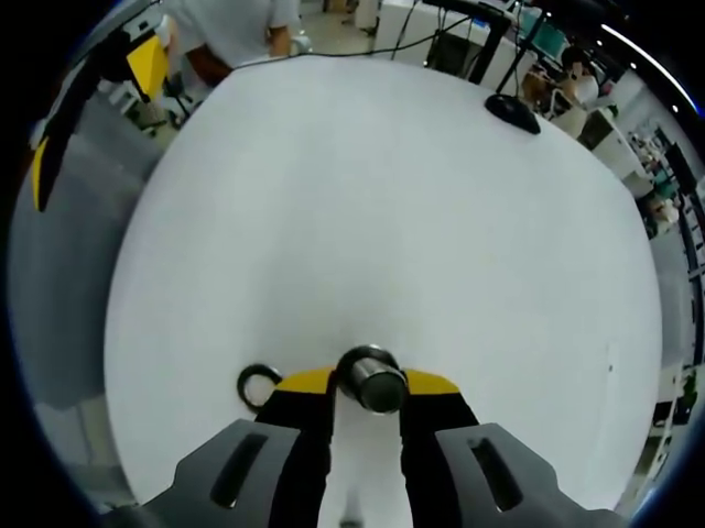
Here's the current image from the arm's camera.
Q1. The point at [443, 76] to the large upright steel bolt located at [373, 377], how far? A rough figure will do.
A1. 0.44 m

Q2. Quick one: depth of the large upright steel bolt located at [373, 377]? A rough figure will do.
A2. 0.08 m

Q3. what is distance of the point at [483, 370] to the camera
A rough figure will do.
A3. 0.14 m

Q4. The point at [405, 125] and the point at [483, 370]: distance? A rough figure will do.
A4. 0.24 m

